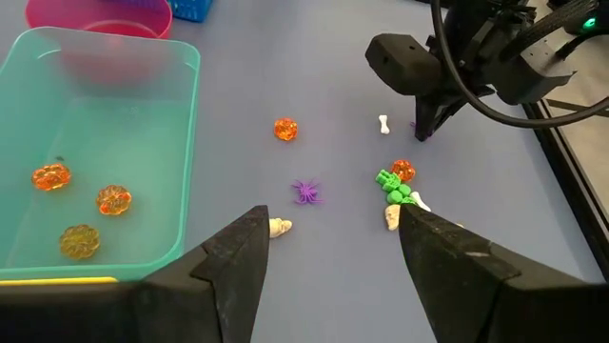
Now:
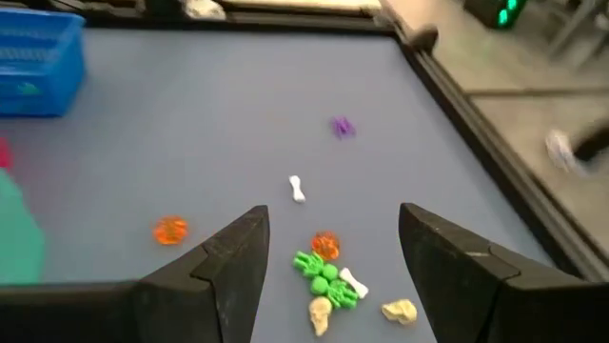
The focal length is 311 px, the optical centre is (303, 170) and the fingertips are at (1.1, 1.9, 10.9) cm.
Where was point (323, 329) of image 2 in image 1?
[395, 225]
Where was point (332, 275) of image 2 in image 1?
[406, 192]
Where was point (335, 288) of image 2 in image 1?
[407, 201]
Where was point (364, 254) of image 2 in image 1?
[432, 186]
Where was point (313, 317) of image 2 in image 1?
[388, 216]
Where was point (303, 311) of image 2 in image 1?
[380, 212]
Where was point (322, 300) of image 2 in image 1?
[396, 206]
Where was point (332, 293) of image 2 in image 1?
[405, 204]
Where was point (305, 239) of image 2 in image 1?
[387, 163]
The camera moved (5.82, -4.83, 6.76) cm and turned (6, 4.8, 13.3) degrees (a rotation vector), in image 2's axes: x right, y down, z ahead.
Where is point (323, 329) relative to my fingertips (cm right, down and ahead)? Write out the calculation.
Same point in image 1: (395, 225)
Lens distortion: small
With the camera's turn undone = (395, 225) rotated by (-6, -4.8, -13.3) degrees = (383, 238)
Disparity in y = 238 - 329 = -91 px
Pixels from centre = 238 - 170 = 68 px
Depth = (focal length * move down - pixels from centre * move ahead) / disparity = (311 * (-4.83) - 68 * 6.76) / (-91) = (-1502.13 - 459.68) / (-91) = -1961.81 / (-91) = 21.6 cm
Right of the camera = (x - centre x) * depth / focal length = (323 - 303) * 21.6 / 311 = 1.4 cm
Down from the camera = (y - centre y) * depth / focal length = (329 - 170) * 21.6 / 311 = 11.0 cm
From the fingertips = (right, down, depth) - fingertips = (1.4, 11.0, 21.6) - (1.1, 1.9, 10.9) = (0.3, 9.1, 10.7) cm
If I closed now, would that point be between the fingertips? no
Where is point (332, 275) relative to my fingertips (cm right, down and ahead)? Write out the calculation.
Same point in image 1: (406, 192)
Lens distortion: small
With the camera's turn undone = (406, 192) rotated by (-6, -4.8, -13.3) degrees = (385, 203)
Disparity in y = 203 - 275 = -72 px
Pixels from centre = 203 - 170 = 33 px
Depth = (focal length * move down - pixels from centre * move ahead) / disparity = (311 * (-4.83) - 33 * 6.76) / (-72) = (-1502.13 - 223.08) / (-72) = -1725.21 / (-72) = 24.0 cm
Right of the camera = (x - centre x) * depth / focal length = (332 - 303) * 24.0 / 311 = 2.2 cm
Down from the camera = (y - centre y) * depth / focal length = (275 - 170) * 24.0 / 311 = 8.1 cm
From the fingertips = (right, down, depth) - fingertips = (2.2, 8.1, 24.0) - (1.1, 1.9, 10.9) = (1.1, 6.2, 13.1) cm
If I closed now, would that point be between the fingertips? no
